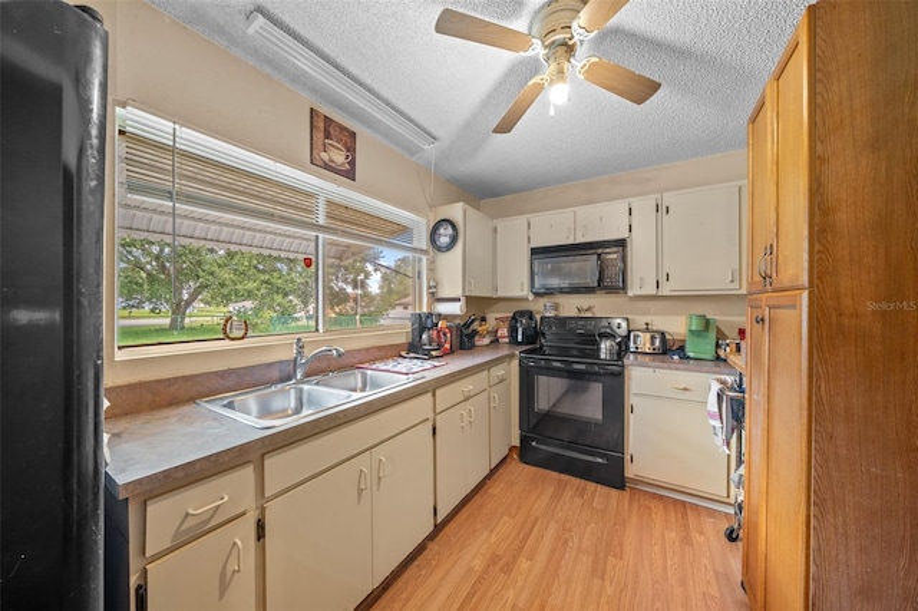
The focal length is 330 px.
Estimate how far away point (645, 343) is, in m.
2.494
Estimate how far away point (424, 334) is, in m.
2.465
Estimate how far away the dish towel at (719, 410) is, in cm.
162.5
